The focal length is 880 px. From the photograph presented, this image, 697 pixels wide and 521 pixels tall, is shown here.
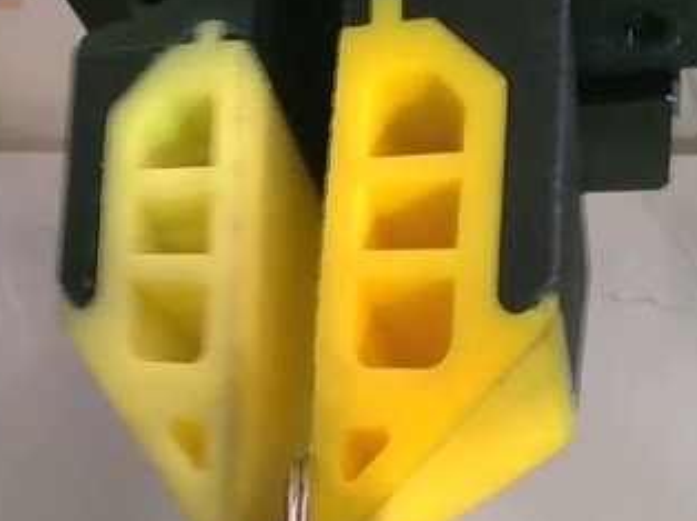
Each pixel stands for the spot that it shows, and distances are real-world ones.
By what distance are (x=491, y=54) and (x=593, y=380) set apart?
0.353 meters

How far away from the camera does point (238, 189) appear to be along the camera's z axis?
104 millimetres

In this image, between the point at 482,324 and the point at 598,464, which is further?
the point at 598,464

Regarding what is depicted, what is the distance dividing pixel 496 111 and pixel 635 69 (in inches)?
1.92

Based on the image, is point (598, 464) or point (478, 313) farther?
point (598, 464)

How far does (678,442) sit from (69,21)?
0.638 metres

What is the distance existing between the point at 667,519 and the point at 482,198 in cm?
29.8

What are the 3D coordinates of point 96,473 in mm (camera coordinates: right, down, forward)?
(-117, 99, 399)

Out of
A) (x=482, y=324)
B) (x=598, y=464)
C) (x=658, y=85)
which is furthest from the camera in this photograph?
(x=598, y=464)

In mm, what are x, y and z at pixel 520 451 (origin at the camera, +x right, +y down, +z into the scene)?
(20, 22, 102)

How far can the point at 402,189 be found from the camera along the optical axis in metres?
0.097

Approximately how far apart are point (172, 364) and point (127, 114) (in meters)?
0.033

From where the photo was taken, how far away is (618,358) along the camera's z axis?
0.440 m

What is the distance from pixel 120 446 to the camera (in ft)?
1.361

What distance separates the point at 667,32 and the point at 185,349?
3.20 inches

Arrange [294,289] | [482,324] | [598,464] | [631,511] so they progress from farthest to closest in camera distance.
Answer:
[598,464]
[631,511]
[294,289]
[482,324]

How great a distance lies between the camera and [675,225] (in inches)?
21.57

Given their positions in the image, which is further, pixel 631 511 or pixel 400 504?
pixel 631 511

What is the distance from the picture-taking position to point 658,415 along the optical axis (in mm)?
401

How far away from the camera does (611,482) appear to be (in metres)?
0.369

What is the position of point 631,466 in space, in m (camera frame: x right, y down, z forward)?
(0.119, 0.087, 0.375)

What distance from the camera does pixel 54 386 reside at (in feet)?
1.512

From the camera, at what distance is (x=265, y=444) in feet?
0.332
